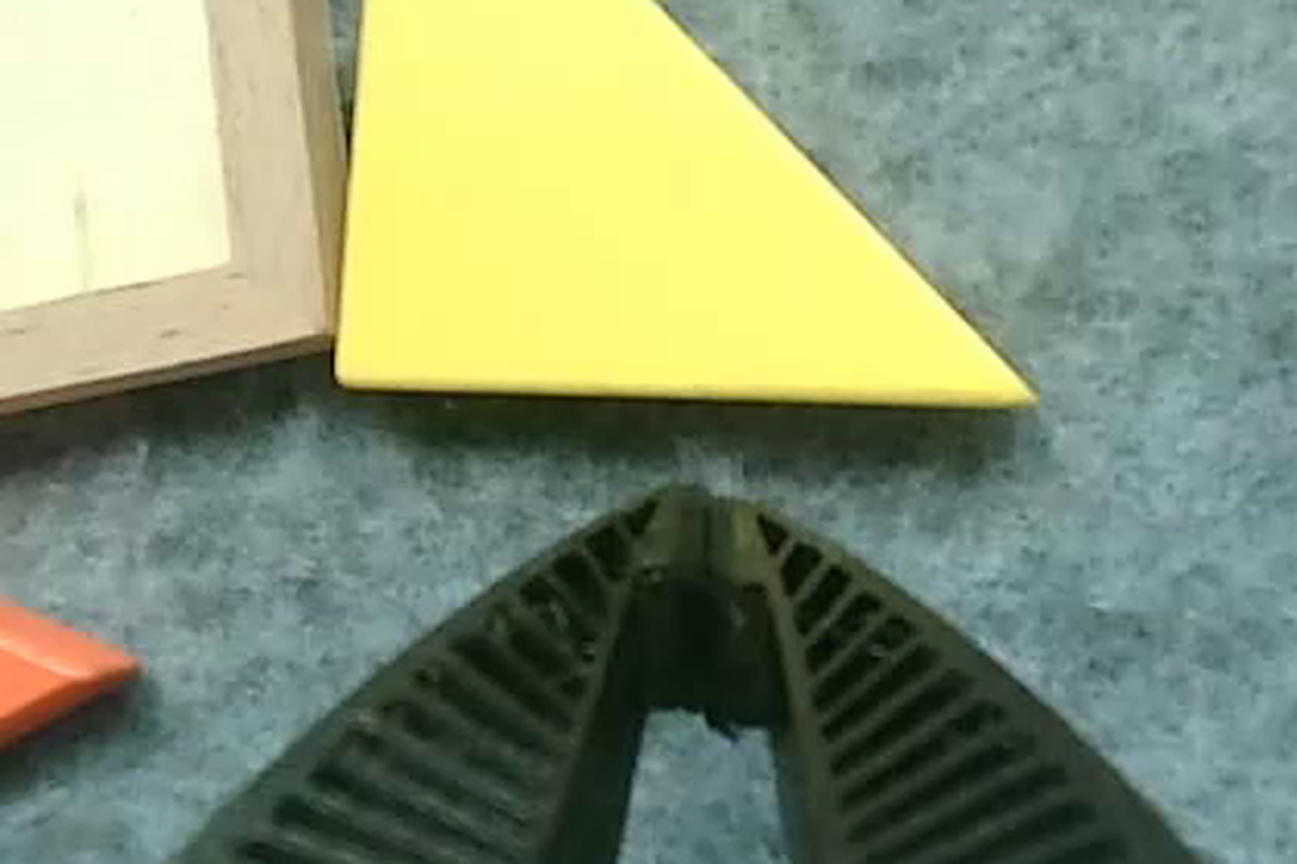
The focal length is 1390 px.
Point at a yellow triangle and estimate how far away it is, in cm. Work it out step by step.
Pixel: (577, 215)
Opposite edges: (388, 386), (716, 66)
Apparent span = sqrt((716 - 388)**2 + (386 - 66)**2) = 458 px
Real span ~ 4.4 cm
Distance from the camera = focal length * real span / apparent span = 1390 * 4.4 / 458 = 13.4 cm
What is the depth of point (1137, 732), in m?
0.129
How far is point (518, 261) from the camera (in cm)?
13.4
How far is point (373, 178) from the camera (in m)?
0.139
